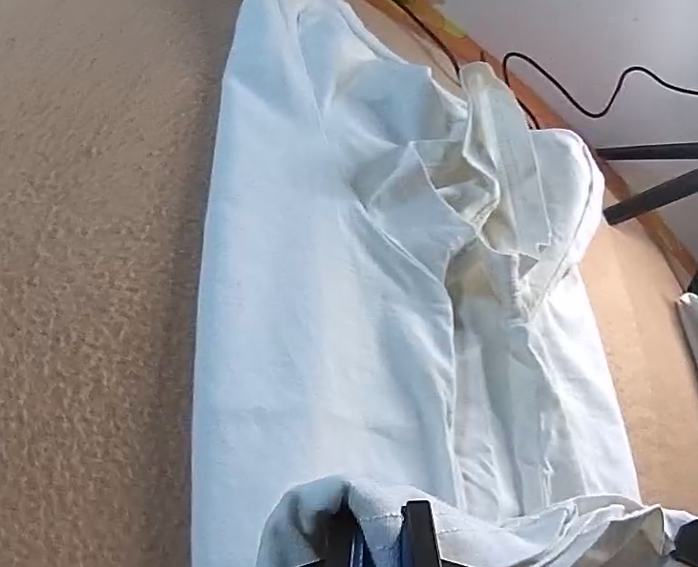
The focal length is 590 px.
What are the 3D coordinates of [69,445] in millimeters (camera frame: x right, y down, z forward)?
(-65, 35, 120)

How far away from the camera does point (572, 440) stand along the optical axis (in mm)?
223

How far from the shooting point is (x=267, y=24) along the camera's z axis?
0.794 feet

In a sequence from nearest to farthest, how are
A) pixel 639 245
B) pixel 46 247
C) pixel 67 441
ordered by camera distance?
pixel 67 441 → pixel 46 247 → pixel 639 245

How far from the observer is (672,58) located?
468 mm

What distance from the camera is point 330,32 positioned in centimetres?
27.4

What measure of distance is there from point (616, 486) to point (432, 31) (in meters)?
0.344

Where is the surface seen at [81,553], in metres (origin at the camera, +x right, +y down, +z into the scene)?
(-0.060, 0.057, 0.108)

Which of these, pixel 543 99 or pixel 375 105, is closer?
pixel 375 105

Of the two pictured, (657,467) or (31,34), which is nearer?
(31,34)

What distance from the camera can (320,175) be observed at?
21.5 cm

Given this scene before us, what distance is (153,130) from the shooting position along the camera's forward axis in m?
0.187

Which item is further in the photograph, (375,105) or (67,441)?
(375,105)

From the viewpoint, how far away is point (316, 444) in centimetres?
15.1

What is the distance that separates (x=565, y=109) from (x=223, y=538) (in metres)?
0.530

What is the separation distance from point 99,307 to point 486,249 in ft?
0.495

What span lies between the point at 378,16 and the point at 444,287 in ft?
0.777

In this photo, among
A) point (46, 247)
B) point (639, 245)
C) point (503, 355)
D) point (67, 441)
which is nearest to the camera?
point (67, 441)

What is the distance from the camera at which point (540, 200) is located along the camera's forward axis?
11.04 inches

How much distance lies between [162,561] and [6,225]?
0.095 meters

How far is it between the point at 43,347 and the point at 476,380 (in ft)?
0.504

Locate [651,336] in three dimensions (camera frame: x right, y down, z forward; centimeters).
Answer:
(22.5, 3.4, 39.0)

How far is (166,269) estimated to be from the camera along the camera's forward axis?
162 mm
